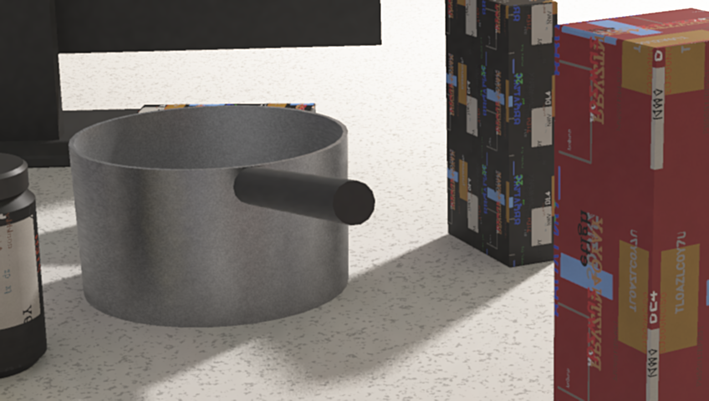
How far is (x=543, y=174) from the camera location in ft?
3.59

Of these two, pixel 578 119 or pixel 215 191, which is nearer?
pixel 578 119

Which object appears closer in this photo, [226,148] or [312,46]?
[226,148]

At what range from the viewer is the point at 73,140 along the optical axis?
1.06 m

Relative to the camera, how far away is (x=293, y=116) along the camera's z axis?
1.13 meters

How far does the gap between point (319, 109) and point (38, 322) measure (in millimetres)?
647

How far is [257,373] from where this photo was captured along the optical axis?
3.070 ft

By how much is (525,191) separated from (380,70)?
651mm

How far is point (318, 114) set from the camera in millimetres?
1110

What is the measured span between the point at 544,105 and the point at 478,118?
49 mm

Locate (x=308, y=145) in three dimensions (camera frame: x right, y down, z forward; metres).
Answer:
(-0.029, -0.035, 1.122)

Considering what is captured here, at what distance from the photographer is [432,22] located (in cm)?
199.0

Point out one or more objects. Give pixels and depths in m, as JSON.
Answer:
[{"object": "pot", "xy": [214, 216], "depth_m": 0.990}]

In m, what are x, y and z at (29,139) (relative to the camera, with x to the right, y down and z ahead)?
(-0.267, -0.050, 1.432)

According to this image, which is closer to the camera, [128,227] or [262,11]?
[128,227]

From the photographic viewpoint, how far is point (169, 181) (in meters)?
0.98

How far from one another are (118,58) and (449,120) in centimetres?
74.7

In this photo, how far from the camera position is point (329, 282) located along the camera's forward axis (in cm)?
104.5
